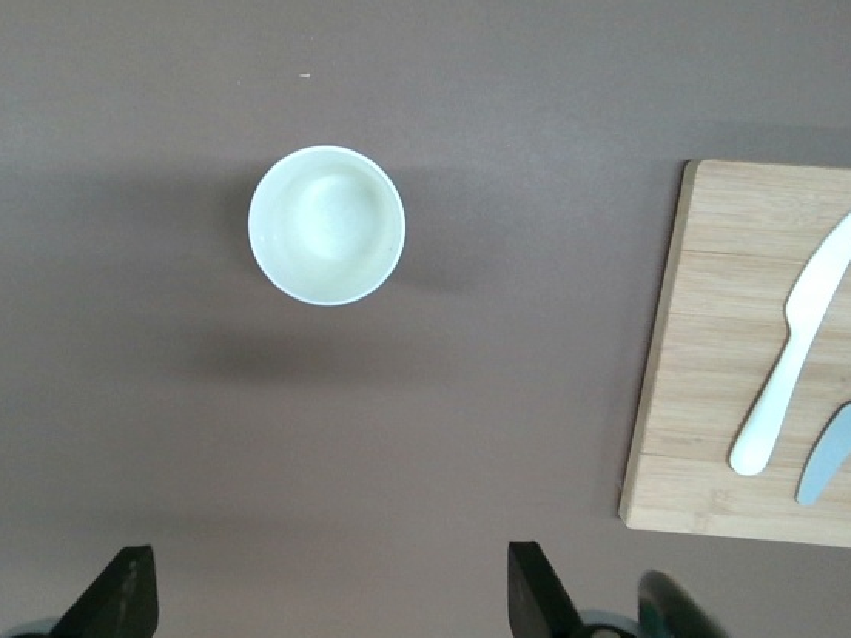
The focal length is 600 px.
Select left or right: which side of the hand is the wooden cutting board near (736, 350) on in the photo?
A: right B: left
A
Is your hand currently to the right of the white knife near (799, 341)?
A: Yes B: No
B
Based on this camera view, which vertical direction (down or up) decreases the gripper's distance from the wooden cutting board near (736, 350)?
A: up B: down
A
